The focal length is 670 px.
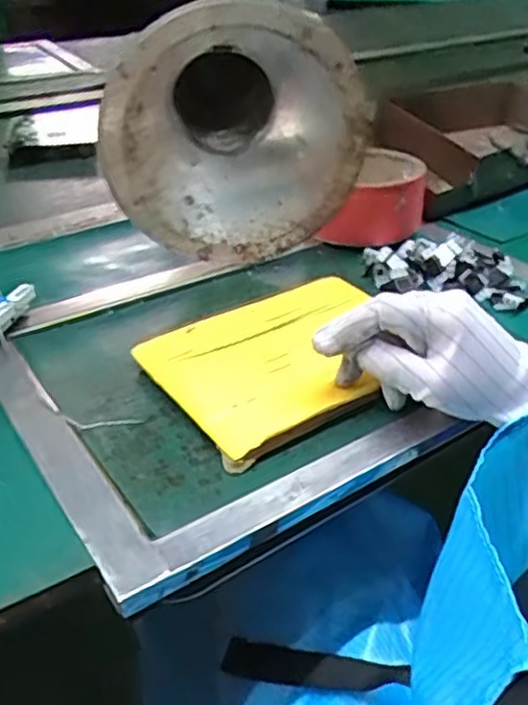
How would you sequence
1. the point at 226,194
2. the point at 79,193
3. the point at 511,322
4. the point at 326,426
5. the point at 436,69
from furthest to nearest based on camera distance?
the point at 436,69, the point at 79,193, the point at 226,194, the point at 511,322, the point at 326,426

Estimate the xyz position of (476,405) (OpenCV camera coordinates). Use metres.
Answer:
(0.130, 0.032, 0.410)

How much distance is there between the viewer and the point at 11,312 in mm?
519

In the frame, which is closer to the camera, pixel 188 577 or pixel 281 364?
pixel 188 577

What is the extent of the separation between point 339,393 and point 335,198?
218mm

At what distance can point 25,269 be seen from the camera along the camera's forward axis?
619mm

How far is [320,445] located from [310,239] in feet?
0.861

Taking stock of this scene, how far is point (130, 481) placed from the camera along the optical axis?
40.0cm

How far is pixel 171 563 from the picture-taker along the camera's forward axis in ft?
1.129

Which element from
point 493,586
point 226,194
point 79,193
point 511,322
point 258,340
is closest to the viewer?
point 493,586

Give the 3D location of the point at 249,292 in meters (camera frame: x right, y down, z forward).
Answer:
(-0.013, -0.053, 0.598)

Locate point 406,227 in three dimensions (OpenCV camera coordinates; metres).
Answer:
(0.139, -0.122, 0.658)

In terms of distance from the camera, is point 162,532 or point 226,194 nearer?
point 162,532

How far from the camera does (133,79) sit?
0.508m

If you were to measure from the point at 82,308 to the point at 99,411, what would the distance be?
0.453 ft

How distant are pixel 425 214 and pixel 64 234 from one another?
36.9cm

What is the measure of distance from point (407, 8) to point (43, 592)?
2697 millimetres

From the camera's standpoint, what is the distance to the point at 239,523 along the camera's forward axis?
14.41 inches

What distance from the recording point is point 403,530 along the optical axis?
561 mm

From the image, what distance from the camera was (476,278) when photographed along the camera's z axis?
0.588 metres

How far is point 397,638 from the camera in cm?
45.2

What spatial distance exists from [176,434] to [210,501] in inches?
2.64
